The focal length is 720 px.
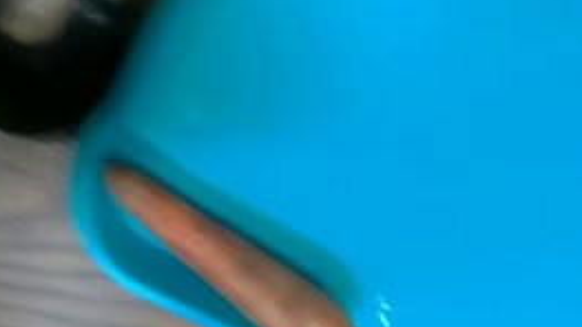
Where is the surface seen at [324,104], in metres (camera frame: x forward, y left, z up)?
(0.266, -0.011, 0.021)

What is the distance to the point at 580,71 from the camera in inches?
11.19

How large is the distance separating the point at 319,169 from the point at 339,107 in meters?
0.025

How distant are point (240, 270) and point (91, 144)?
71mm

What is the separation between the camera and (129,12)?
0.232 meters

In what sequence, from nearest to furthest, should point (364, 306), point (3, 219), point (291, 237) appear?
point (3, 219) → point (291, 237) → point (364, 306)

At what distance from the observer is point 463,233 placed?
302mm

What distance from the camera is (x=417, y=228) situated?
29.6 cm

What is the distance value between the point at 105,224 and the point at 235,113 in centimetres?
6.2

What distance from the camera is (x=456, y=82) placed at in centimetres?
27.5

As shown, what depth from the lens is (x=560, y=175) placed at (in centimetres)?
30.1

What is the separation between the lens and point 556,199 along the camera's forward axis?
1.003 feet

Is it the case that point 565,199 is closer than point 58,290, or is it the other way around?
point 58,290

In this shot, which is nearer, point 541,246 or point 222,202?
point 222,202

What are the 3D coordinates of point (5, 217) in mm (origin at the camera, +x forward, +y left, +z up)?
(256, 106, -20)

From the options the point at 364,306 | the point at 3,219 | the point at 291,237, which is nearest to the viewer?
the point at 3,219

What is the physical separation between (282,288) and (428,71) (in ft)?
0.311

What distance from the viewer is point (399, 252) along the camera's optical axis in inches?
11.76

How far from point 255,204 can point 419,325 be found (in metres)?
0.097

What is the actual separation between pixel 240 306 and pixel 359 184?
2.57 inches

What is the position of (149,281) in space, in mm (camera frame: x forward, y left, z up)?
(264, 53, -44)

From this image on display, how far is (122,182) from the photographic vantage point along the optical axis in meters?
0.248
